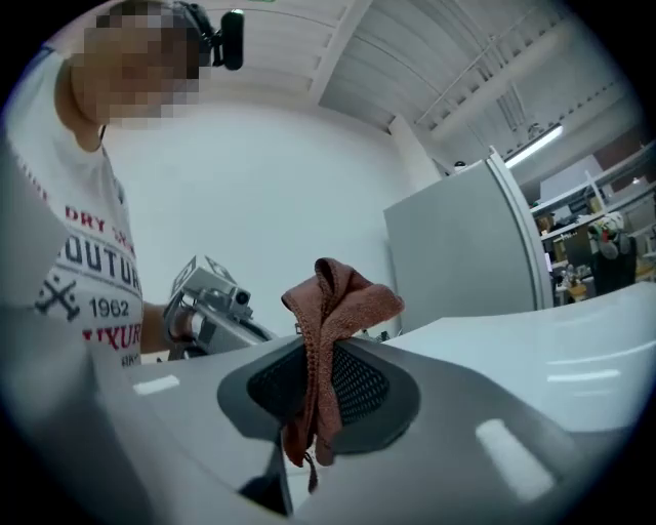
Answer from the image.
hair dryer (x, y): not in the image
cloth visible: yep
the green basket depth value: no green basket visible
